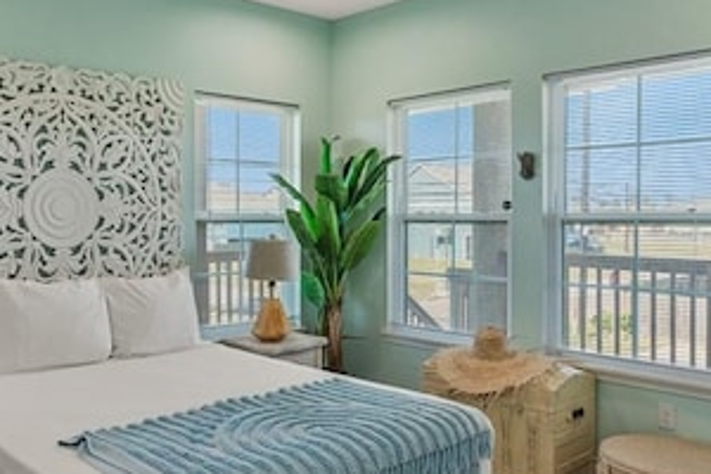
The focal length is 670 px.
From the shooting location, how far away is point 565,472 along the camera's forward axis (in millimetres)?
3676

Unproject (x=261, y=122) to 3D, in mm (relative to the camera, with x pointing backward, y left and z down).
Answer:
(-4707, 692, -824)

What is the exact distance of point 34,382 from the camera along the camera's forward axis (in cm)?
272

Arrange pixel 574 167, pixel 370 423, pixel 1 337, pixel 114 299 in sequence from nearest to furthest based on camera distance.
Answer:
1. pixel 370 423
2. pixel 1 337
3. pixel 114 299
4. pixel 574 167

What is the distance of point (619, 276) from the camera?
3936mm

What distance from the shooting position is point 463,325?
4.55 m

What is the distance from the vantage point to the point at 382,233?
16.0ft

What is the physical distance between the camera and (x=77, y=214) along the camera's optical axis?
11.5 feet

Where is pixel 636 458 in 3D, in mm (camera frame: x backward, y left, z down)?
(-3277, -1226, 997)

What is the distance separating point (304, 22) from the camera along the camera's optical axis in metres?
4.92

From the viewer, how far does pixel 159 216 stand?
3.92 m

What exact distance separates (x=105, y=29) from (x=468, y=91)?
2287 mm

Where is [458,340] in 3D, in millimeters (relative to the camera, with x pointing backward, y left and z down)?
(-4497, -626, 665)

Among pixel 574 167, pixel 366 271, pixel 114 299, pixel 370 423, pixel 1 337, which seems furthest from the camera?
pixel 366 271

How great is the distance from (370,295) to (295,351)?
1010mm

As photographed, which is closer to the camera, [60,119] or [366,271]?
[60,119]

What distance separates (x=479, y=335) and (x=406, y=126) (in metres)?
1.63

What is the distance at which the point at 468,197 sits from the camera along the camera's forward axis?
4.53 metres

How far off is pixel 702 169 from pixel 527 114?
37.3 inches

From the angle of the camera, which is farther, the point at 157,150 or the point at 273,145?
the point at 273,145

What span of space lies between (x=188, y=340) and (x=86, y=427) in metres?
1.35

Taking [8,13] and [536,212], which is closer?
[8,13]

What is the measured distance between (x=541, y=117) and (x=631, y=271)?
990mm
